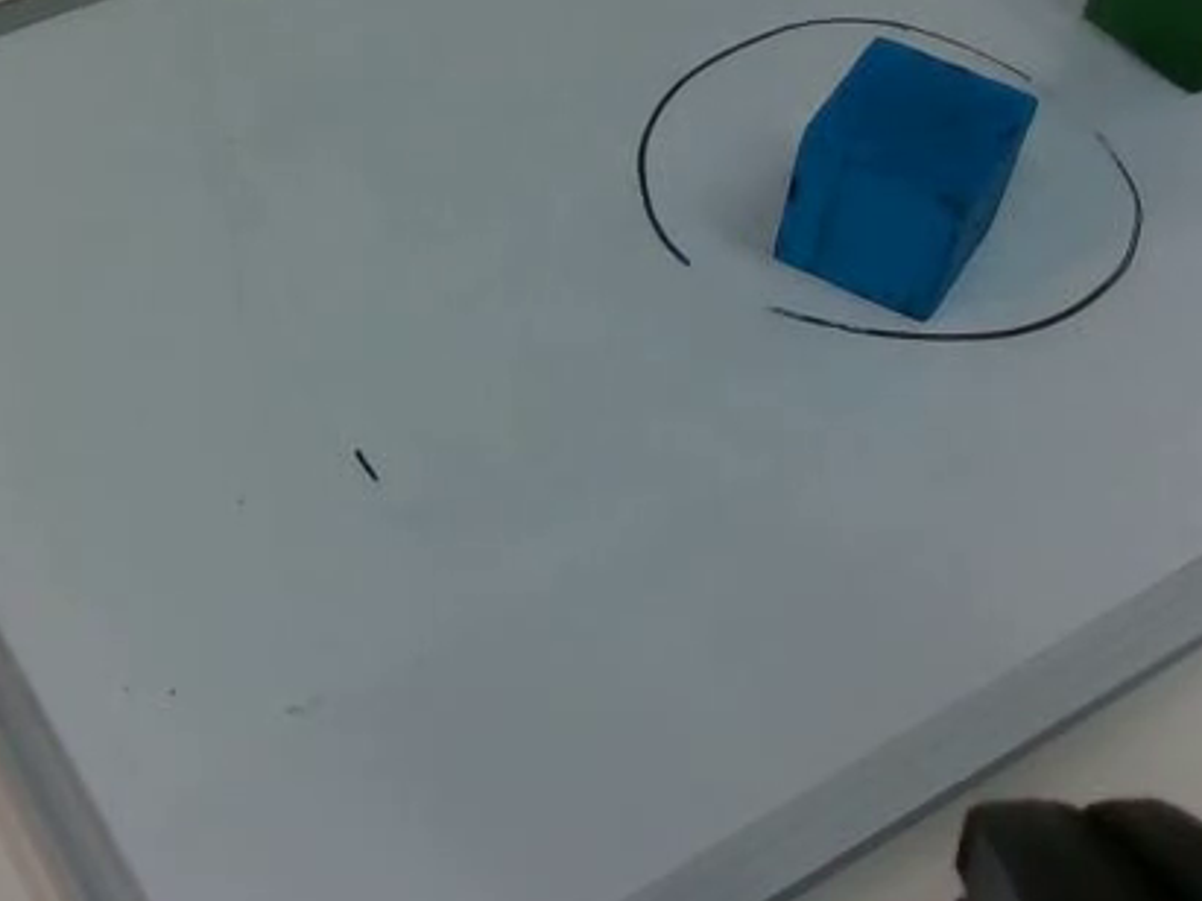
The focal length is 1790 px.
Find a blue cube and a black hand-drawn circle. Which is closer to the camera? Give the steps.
Blue cube: pixel (911, 150), depth: about 48.5 cm
Black hand-drawn circle: pixel (814, 24), depth: about 60.3 cm
Comparison: 48.5 < 60.3
Answer: blue cube
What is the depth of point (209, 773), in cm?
42.6
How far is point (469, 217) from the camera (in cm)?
54.6
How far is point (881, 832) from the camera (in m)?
0.415
